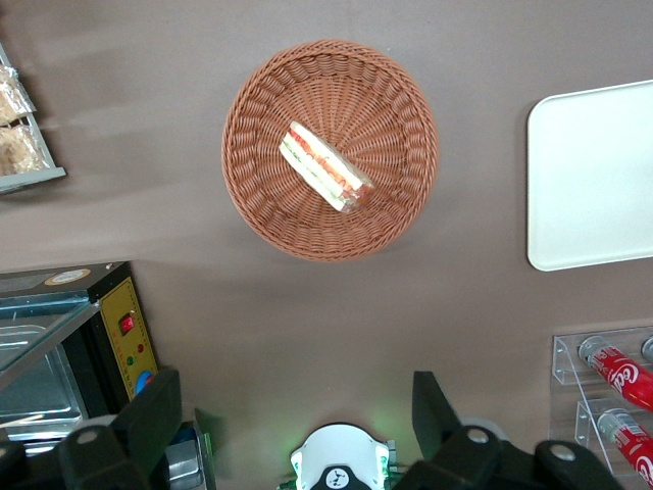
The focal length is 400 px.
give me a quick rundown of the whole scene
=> A wrapped sandwich sits in a woven basket on a grey-brown surface, with a white tray off to the right. There's a black and yellow appliance with a clear lid at lower left, red bottles in a clear rack at lower right, and more wrapped food on a rack at upper left. Dark gripper fingers and a white device show along the bottom edge.
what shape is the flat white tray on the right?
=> It's a rectangle with rounded corners.
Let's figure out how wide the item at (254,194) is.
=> 11.5 in wide.
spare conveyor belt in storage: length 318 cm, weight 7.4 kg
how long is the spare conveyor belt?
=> The spare conveyor belt is 318 cm long.
